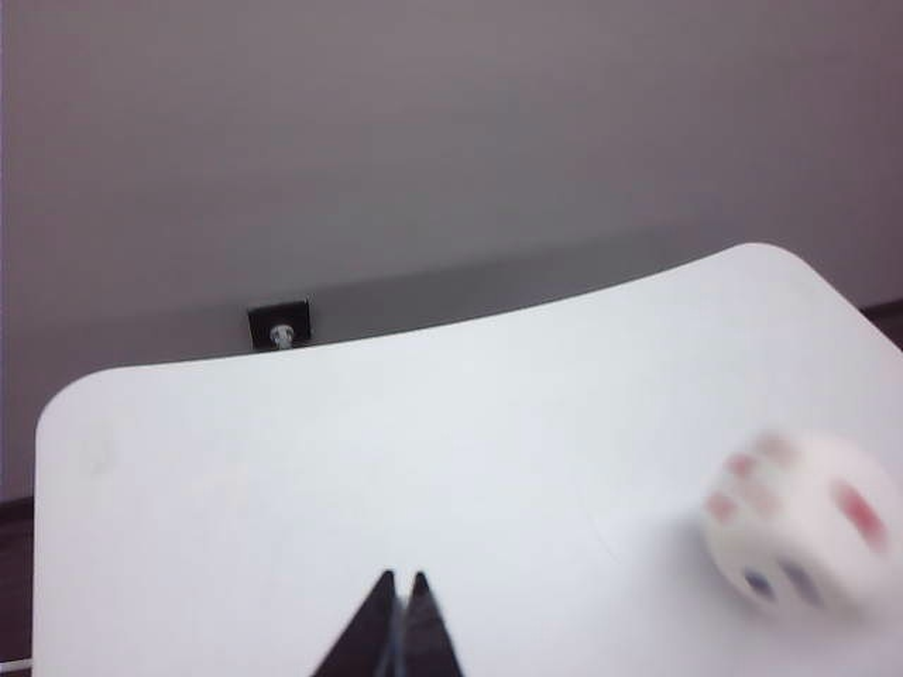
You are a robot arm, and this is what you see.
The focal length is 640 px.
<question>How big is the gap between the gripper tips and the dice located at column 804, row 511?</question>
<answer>About 32.8 cm straight-line.</answer>
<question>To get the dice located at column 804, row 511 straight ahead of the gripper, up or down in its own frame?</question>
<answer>You'd move down.</answer>
